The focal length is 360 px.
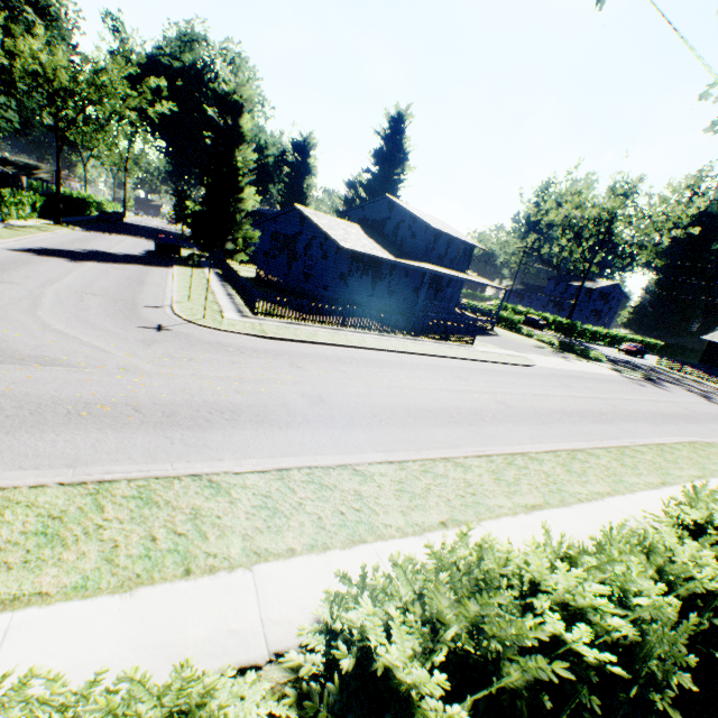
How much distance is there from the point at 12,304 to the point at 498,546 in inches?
602

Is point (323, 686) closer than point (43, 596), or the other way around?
point (323, 686)

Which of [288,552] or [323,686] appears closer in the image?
[323,686]

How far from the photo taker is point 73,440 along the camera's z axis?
614 centimetres

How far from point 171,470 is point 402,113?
2303 inches

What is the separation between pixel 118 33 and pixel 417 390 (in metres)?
69.1

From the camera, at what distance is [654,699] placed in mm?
3709

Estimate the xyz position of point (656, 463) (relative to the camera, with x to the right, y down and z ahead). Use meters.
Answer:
(9.45, 3.33, 11.39)

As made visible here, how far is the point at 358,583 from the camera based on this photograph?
3830mm

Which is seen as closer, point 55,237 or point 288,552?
point 288,552

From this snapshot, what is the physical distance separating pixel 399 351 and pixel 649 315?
79.2m

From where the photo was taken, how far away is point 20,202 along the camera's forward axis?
31.1m

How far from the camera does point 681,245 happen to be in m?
70.5

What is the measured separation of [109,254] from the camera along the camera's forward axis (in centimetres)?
2598

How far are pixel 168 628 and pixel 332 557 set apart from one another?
2052 mm

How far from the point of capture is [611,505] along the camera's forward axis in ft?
26.9

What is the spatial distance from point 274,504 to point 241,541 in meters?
0.87

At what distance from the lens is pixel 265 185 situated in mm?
63094

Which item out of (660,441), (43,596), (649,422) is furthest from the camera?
(649,422)

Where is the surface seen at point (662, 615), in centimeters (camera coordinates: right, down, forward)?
(340, 288, 403)

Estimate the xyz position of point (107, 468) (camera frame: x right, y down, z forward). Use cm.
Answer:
(-401, 174, 571)

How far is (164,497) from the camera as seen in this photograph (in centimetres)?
526

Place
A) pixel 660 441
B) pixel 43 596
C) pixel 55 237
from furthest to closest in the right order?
1. pixel 55 237
2. pixel 660 441
3. pixel 43 596
